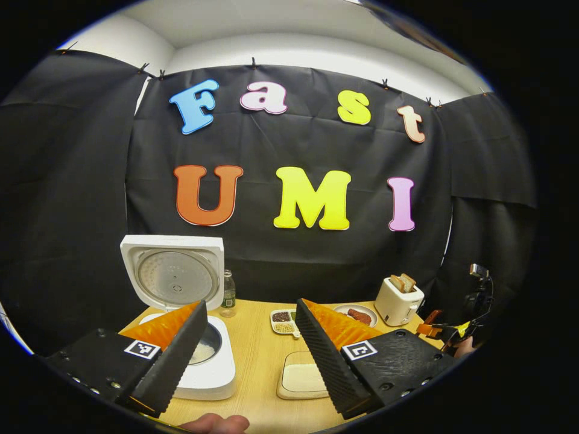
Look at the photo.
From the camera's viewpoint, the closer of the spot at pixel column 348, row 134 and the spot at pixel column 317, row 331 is the spot at pixel column 317, row 331.
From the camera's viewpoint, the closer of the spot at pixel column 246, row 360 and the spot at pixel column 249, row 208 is the spot at pixel column 246, row 360.
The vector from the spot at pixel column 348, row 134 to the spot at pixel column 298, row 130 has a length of 23 centimetres.
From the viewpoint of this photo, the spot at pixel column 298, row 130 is 76 centimetres away.
